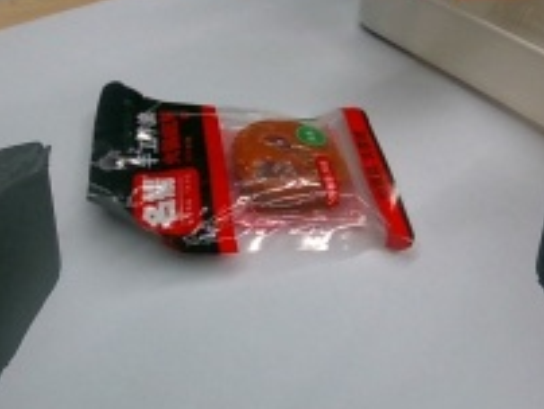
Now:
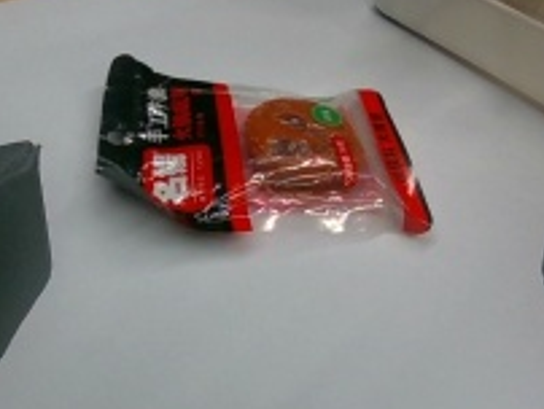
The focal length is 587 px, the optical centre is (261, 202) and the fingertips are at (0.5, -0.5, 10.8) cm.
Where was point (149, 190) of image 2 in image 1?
[139, 215]
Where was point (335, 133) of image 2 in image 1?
[318, 153]
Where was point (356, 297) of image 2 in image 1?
[340, 314]
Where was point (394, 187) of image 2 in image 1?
[377, 204]
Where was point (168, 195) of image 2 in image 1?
[157, 219]
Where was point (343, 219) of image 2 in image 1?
[327, 238]
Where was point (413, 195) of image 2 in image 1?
[395, 212]
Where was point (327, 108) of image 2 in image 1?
[311, 129]
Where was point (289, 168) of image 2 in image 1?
[274, 189]
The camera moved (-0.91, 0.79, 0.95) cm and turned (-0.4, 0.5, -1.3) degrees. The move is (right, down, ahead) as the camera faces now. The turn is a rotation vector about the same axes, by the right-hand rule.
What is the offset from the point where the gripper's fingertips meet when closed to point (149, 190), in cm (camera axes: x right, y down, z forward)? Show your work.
Match in image 1: (139, 215)
Lens distortion: small
Without the rotation = (139, 215) rotated by (0.4, -0.5, 1.3) degrees = (133, 208)
Shift in y = 208 - 190 = 18 px
Pixels from centre = 208 - 202 = 6 px
Depth = (focal length * move down - pixels from centre * move ahead) / shift = (587 * 0.79 - 6 * 0.95) / 18 = (463.73 - 5.7) / 18 = 458.03 / 18 = 25.4 cm
Right of the camera = (x - centre x) * depth / focal length = (149 - 261) * 25.4 / 587 = -4.8 cm
Down from the camera = (y - centre y) * depth / focal length = (190 - 202) * 25.4 / 587 = -0.5 cm
Offset = (right, down, depth) - fingertips = (-4.8, -0.5, 25.4) - (0.5, -0.5, 10.8) = (-5.3, 0.0, 14.6) cm
Between the fingers? no
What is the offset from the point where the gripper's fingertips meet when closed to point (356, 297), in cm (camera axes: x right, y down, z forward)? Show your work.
Match in image 1: (340, 314)
Lens distortion: small
Without the rotation = (340, 314) rotated by (0.4, -0.5, 1.3) degrees = (332, 311)
Shift in x = 332 - 356 = -24 px
Pixels from centre = 332 - 261 = 71 px
Depth = (focal length * move right - pixels from centre * move ahead) / shift = (587 * (-0.91) - 71 * 0.95) / (-24) = (-534.17 - 67.45) / (-24) = -601.62 / (-24) = 25.1 cm
Right of the camera = (x - centre x) * depth / focal length = (356 - 261) * 25.1 / 587 = 4.1 cm
Down from the camera = (y - centre y) * depth / focal length = (297 - 202) * 25.1 / 587 = 4.1 cm
Offset = (right, down, depth) - fingertips = (4.1, 4.1, 25.1) - (0.5, -0.5, 10.8) = (3.6, 4.6, 14.3) cm
Between the fingers? no
